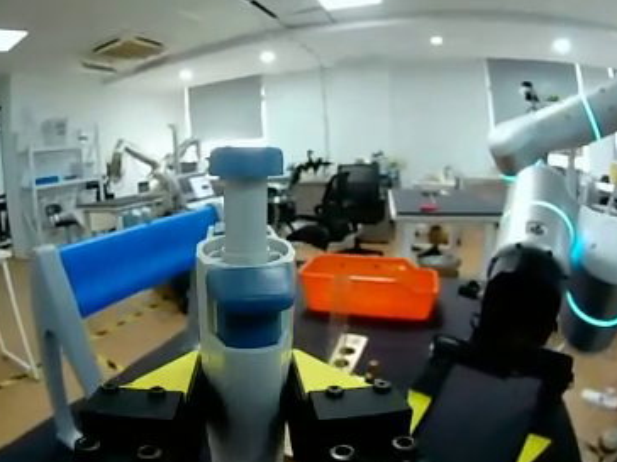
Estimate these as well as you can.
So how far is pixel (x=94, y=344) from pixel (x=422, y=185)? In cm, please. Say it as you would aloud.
three hundred twenty-four centimetres

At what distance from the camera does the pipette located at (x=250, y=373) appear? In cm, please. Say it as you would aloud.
eight centimetres

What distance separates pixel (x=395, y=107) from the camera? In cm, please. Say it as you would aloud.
five hundred ten centimetres

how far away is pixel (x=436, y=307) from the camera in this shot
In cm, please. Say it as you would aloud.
seventy-seven centimetres

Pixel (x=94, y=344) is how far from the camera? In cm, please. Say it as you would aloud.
one hundred ninety-one centimetres

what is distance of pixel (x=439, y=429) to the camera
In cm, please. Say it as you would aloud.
forty centimetres

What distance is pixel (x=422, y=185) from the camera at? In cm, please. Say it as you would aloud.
three hundred fifty-six centimetres

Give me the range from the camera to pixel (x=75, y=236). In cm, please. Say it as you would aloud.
three hundred ninety centimetres

